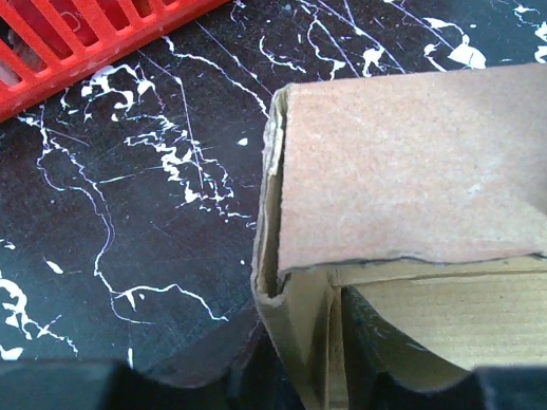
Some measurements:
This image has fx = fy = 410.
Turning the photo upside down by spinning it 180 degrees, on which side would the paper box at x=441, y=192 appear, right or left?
Left

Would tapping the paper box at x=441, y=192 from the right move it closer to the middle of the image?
Yes

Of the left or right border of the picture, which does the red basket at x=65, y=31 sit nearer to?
Left

